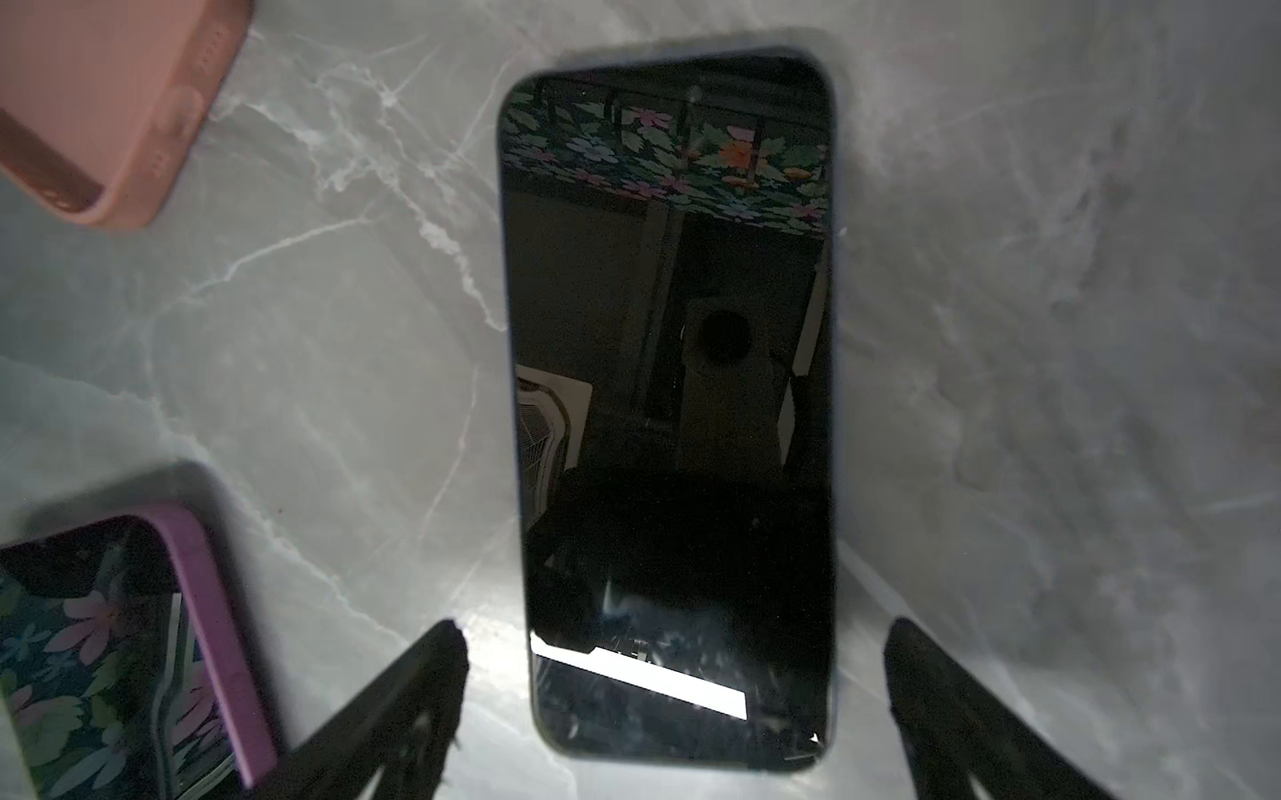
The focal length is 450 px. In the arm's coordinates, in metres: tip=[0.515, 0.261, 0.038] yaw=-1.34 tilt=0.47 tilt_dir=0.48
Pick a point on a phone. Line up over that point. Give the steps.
Phone: pixel (669, 165)
Spot straight below the gripper: (670, 605)
Offset right in the picture ≈ 0.000 m
Offset up in the picture ≈ 0.100 m
Picture right, in the arm's axes = (cos(yaw), sin(yaw)) = (cos(-1.34), sin(-1.34)) = (0.229, -0.973)
Picture up, in the arm's axes = (-sin(yaw), cos(yaw)) = (0.973, 0.229)
Move = offset right × picture right + offset up × picture up = 0.000 × (0.229, -0.973) + 0.100 × (0.973, 0.229) = (0.097, 0.023) m
Target = tip + move = (0.515, 0.261) + (0.097, 0.023) = (0.612, 0.284) m
Length of the move = √(0.097² + 0.023²) = 0.100 m
Already lined up (within 0.02 m)? 0.100 ≥ 0.02, so no
